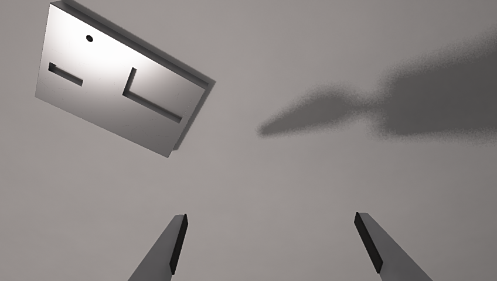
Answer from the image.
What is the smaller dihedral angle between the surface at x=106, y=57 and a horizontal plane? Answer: 0 degrees
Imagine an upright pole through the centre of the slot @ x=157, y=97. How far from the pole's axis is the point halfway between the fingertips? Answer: 9.3cm
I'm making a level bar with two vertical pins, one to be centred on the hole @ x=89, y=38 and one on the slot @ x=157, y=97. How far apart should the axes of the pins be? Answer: 5.5cm
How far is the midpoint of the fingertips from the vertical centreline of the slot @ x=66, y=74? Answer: 15.6cm
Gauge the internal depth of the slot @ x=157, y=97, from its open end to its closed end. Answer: 0.6cm
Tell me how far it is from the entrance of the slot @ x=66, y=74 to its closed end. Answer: 0.5cm
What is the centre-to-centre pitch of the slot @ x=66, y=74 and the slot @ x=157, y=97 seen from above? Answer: 6.4cm
